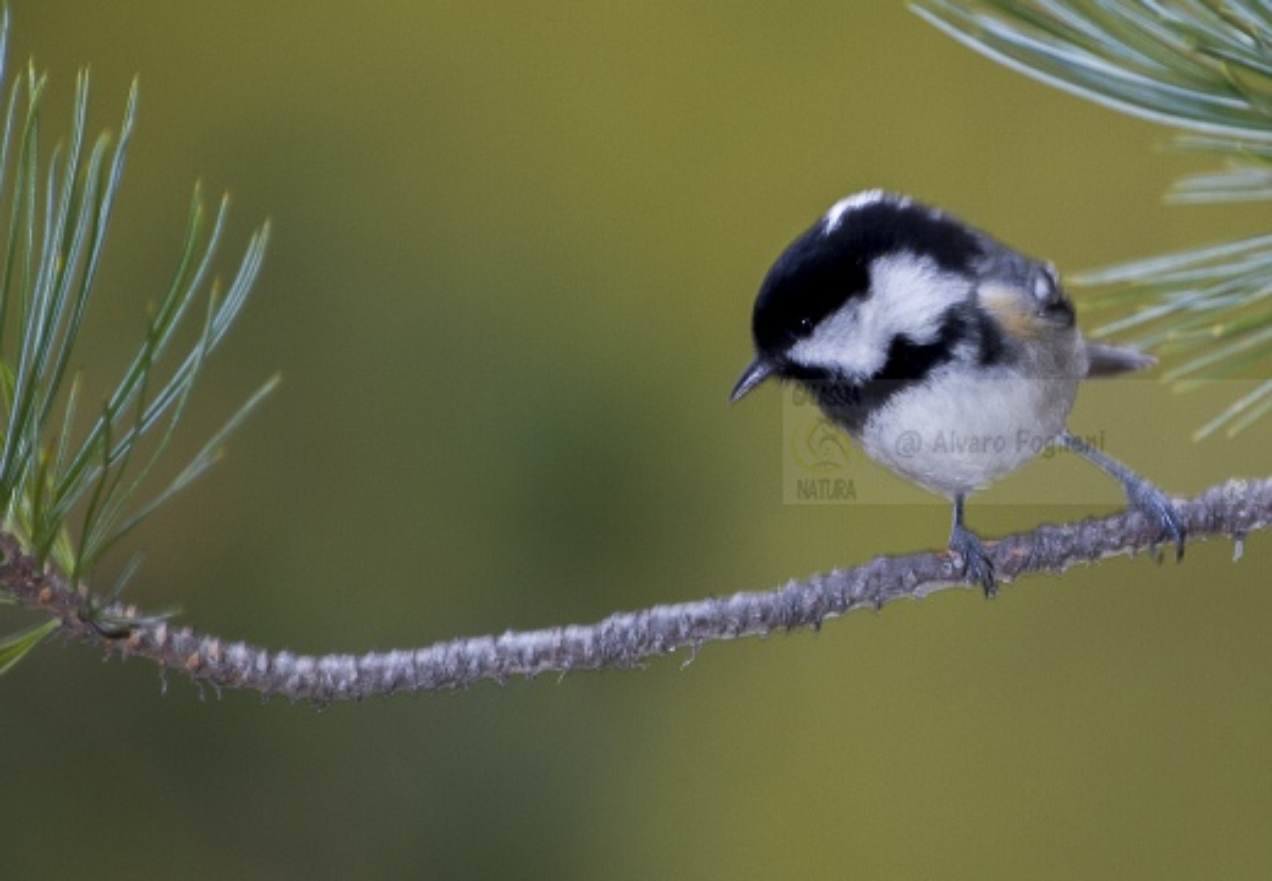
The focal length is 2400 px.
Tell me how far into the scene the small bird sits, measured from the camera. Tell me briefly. Depth: 42.4 cm.
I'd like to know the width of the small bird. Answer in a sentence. It's about 4.3 cm across.
